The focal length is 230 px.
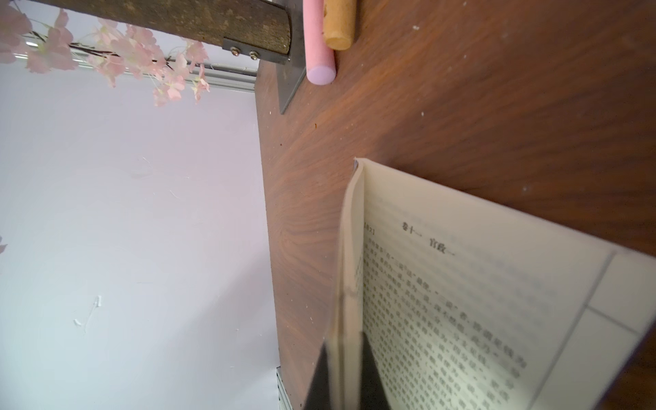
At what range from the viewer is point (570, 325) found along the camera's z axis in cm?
7.3

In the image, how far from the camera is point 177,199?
1.780 ft

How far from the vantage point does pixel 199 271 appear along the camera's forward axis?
0.550 m

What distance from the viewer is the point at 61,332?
0.439 m

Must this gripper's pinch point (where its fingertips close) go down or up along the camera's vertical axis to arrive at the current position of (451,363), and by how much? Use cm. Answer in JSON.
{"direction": "down", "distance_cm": 2.0}

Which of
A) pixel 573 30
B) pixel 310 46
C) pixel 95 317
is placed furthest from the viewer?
pixel 95 317

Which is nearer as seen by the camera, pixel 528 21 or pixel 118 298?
pixel 528 21

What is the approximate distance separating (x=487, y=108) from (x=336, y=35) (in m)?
0.124

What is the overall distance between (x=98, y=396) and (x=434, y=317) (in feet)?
2.277

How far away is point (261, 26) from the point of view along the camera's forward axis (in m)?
0.273

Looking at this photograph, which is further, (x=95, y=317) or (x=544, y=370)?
(x=95, y=317)

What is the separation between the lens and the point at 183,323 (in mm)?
529

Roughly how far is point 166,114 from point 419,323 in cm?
66.6

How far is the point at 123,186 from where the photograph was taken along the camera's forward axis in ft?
1.636

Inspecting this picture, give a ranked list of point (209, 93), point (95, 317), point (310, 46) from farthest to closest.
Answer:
point (209, 93) > point (95, 317) > point (310, 46)

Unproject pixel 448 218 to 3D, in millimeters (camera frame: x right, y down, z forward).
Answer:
(53, 5, 105)

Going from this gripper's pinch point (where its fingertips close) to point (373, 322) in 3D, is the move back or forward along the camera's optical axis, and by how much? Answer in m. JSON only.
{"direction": "forward", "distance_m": 0.065}

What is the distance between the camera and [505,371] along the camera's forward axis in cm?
9.1

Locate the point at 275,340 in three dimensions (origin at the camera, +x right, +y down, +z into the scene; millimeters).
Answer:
(-153, 334, 612)

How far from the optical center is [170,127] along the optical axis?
21.57 inches

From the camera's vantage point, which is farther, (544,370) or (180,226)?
(180,226)

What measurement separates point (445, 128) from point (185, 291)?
0.623m

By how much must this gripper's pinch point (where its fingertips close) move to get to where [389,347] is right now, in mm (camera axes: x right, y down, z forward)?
(36, 35, 54)

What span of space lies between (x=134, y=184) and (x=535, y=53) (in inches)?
26.28

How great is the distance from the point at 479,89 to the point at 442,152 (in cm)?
2.8

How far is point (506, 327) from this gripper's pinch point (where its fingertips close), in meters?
0.067

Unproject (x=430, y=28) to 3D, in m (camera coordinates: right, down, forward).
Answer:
(0.048, -0.082, 0.113)
